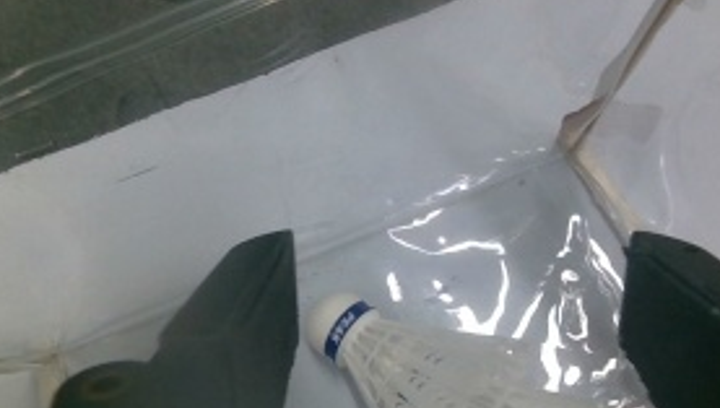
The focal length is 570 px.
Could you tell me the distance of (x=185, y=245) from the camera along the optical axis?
0.815 feet

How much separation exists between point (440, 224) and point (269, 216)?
75mm

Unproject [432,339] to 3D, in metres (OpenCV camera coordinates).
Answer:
(0.030, 0.055, 0.224)

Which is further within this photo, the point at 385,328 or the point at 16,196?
the point at 16,196

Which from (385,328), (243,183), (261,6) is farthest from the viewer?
(261,6)

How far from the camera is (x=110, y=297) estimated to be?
24.2 centimetres

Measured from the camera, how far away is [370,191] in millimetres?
251

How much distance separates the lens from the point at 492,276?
0.761ft

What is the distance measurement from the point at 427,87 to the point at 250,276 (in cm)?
20.2

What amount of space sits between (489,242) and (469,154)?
0.043 m

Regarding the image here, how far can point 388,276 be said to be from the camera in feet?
0.773

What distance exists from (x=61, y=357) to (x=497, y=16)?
0.820 ft

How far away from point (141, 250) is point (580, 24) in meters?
0.234

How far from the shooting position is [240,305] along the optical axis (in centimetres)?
7.7

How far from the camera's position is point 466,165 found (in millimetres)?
252

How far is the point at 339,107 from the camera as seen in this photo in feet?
0.881

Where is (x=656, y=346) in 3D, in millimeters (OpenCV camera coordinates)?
(49, 23, 87)

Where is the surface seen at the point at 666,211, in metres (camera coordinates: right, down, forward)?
(0.136, 0.003, 0.238)

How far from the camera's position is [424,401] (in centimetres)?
21.6

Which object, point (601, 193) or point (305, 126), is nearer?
point (601, 193)

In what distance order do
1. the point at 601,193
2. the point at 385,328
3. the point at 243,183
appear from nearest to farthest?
the point at 385,328 < the point at 601,193 < the point at 243,183

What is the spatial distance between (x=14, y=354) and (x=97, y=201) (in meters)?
0.070
